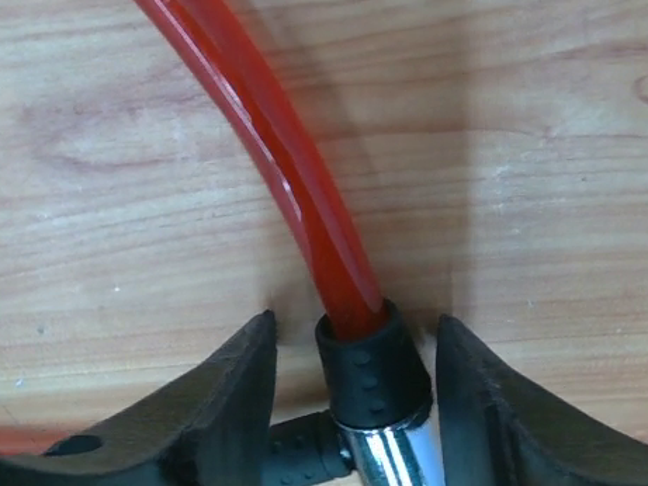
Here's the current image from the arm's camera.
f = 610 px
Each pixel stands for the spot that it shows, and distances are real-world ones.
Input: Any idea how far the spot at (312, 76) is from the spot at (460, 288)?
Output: About 6.0 cm
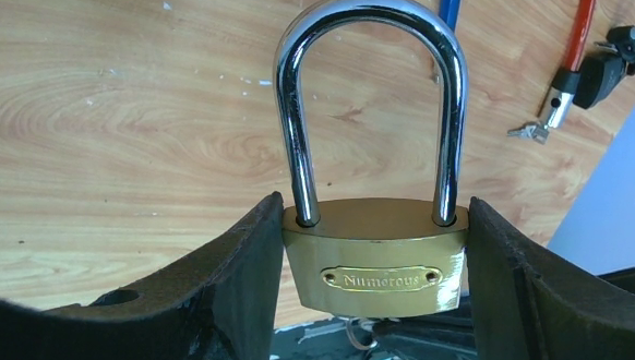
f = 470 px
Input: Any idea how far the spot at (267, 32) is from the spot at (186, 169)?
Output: About 9.2 cm
